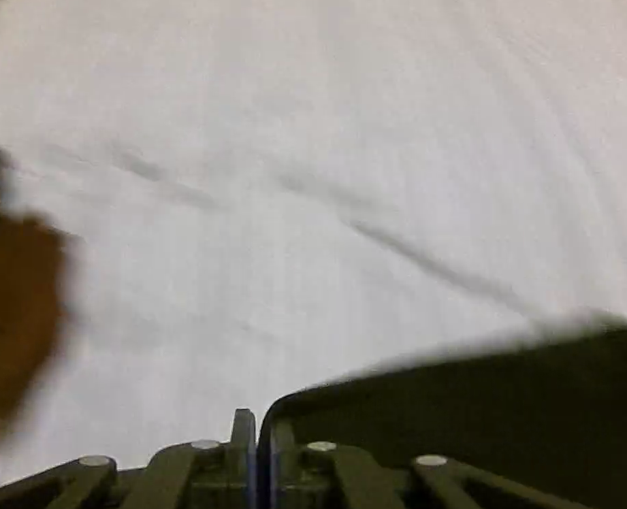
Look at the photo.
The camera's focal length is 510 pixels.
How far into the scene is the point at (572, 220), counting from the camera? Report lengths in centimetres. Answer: About 41 cm from the camera.
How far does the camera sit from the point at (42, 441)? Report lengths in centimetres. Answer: I'd say 29 cm.
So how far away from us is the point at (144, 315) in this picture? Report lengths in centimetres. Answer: Somewhere near 35 cm.
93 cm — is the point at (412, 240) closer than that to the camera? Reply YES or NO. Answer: YES
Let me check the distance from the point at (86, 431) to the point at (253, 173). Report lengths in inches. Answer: Looks like 10 in.
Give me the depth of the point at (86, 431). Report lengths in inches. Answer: Close to 12 in.
